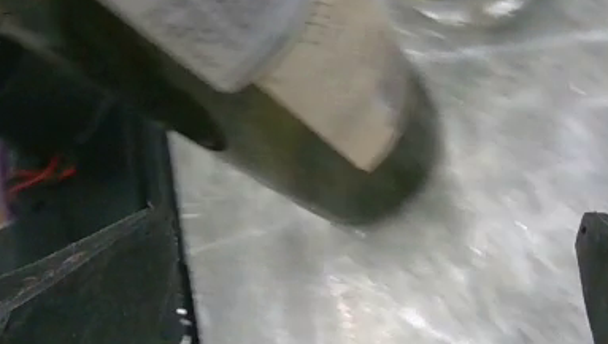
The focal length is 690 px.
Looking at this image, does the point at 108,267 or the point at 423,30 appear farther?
the point at 423,30

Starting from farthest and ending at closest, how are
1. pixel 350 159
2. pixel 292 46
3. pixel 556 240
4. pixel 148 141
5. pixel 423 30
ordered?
pixel 148 141
pixel 423 30
pixel 556 240
pixel 350 159
pixel 292 46

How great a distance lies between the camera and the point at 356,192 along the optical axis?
0.829 ft

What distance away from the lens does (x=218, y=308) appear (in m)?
0.310

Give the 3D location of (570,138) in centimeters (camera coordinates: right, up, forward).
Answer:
(10.7, 1.3, 26.4)

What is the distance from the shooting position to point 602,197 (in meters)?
0.253

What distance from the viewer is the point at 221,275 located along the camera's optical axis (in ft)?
1.032

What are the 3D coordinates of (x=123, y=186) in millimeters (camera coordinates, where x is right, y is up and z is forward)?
(-83, -6, 338)

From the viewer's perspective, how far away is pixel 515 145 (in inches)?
10.77

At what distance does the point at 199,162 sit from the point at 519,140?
0.153m

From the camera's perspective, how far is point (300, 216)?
1.006 feet

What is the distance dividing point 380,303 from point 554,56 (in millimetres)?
126

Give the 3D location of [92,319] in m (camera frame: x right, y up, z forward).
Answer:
(-0.034, -0.024, 0.118)

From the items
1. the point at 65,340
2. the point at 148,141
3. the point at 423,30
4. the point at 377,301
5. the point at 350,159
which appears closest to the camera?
the point at 65,340

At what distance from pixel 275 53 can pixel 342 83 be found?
0.109ft

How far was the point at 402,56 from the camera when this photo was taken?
0.766 ft

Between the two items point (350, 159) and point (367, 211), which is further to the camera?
point (367, 211)

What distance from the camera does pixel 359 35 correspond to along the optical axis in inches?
7.93

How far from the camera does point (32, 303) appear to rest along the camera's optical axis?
0.101 metres

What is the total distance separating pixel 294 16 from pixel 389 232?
135 mm

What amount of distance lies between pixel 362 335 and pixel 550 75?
0.132 metres

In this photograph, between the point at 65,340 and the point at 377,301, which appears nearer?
the point at 65,340

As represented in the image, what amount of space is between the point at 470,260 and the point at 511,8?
10.9 cm
